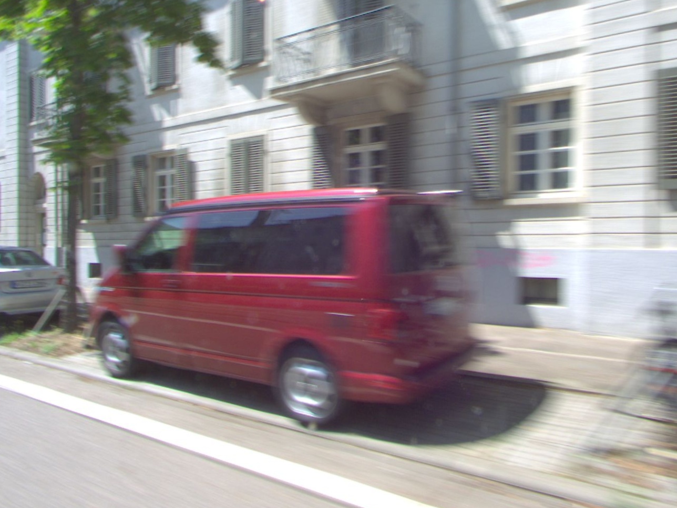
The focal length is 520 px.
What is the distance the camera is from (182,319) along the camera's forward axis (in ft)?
17.8

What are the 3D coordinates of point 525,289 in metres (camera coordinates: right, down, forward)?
(3.25, 0.59, 8.69)

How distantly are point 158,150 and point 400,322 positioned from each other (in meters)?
12.4

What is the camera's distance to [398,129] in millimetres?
9819

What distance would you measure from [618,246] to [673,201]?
3.16 feet

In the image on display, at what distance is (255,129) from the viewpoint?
12348 millimetres

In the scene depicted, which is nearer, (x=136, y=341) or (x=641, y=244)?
(x=136, y=341)

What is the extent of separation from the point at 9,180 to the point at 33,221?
1721 millimetres

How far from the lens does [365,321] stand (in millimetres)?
4039

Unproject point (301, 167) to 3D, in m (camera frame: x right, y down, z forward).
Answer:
(-0.78, -1.84, 11.48)

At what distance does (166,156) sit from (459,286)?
12.0 meters

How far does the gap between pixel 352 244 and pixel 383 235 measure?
0.27 meters

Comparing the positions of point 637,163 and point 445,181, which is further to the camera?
point 445,181

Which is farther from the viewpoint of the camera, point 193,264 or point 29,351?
point 29,351

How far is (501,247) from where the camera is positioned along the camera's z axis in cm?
875

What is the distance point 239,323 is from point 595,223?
5622 mm

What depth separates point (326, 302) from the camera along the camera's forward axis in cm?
424

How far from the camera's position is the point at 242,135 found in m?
12.7

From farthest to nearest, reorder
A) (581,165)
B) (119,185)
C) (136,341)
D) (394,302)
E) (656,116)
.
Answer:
(119,185) → (581,165) → (656,116) → (136,341) → (394,302)

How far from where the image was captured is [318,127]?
433 inches

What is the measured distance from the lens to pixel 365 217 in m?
4.16

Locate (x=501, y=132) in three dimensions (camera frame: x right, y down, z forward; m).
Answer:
(2.81, -2.00, 8.58)

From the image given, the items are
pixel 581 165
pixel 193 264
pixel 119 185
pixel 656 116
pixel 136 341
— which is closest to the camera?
pixel 193 264
